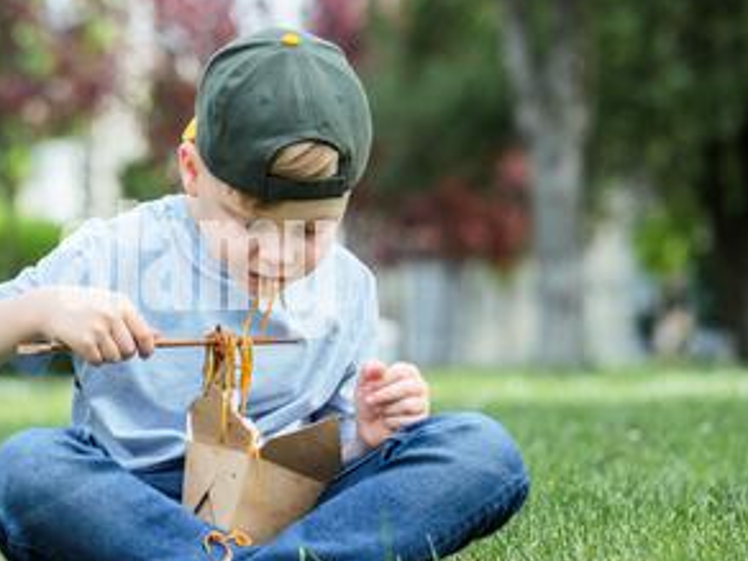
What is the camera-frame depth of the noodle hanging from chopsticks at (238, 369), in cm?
266.6
